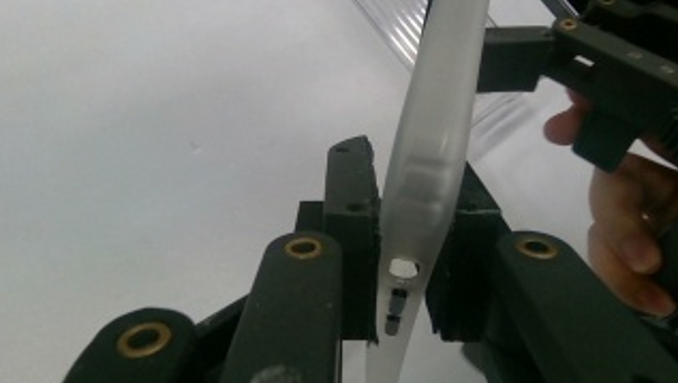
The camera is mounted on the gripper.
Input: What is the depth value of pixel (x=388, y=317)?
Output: 9.4 centimetres
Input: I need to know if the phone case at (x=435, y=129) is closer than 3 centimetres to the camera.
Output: nope
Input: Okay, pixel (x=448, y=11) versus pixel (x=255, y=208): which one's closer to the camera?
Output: pixel (x=448, y=11)
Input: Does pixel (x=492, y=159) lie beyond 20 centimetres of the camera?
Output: yep
